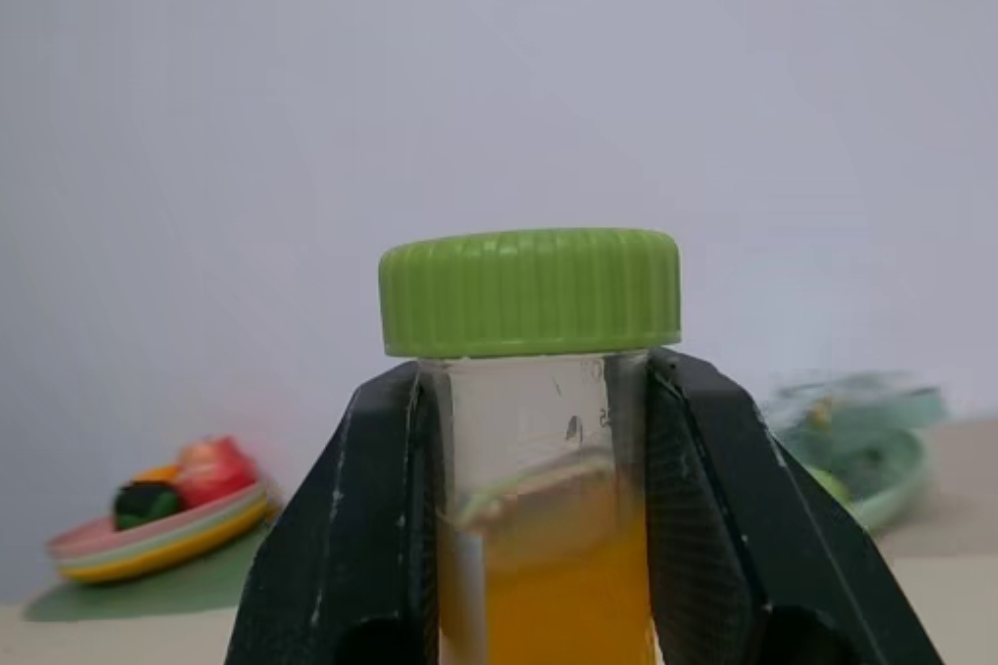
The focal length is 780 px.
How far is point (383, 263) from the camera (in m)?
0.086
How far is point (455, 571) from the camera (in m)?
0.084
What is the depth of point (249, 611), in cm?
6.1
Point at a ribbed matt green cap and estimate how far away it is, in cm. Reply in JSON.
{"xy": [522, 293], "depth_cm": 7.5}
